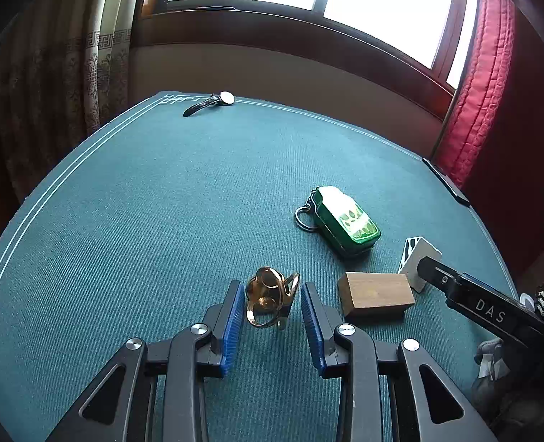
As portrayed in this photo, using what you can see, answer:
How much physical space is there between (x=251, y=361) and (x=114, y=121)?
38.4cm

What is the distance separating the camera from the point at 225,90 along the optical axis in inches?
21.67

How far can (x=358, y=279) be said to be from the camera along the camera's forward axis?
13.7 centimetres

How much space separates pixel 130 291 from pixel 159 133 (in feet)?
0.735

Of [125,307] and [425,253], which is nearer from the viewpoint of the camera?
[125,307]

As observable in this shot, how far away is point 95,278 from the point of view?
107 mm

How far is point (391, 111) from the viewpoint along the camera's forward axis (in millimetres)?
556

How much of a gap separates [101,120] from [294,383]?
0.790 m

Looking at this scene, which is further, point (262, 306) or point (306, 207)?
point (306, 207)

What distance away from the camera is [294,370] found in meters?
0.101

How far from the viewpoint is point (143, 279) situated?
11.9 cm

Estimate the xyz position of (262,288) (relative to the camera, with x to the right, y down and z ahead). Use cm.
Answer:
(-0.5, 3.4, 10.7)

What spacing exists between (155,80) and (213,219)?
2.109 ft

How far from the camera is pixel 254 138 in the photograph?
11.04 inches

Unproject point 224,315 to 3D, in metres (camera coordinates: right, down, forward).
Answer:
(-0.019, 0.039, 0.084)

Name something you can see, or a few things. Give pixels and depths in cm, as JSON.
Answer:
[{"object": "gold metal trinket", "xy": [270, 296], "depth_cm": 10.7}, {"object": "wristwatch", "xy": [213, 101], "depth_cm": 33.0}, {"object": "teal table mat", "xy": [162, 209], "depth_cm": 16.2}, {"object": "green jar-shaped tin", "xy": [346, 220], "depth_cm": 16.6}, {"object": "small wooden block", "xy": [376, 296], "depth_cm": 13.0}]

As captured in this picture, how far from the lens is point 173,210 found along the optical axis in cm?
16.4

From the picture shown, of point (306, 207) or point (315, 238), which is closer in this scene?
point (315, 238)
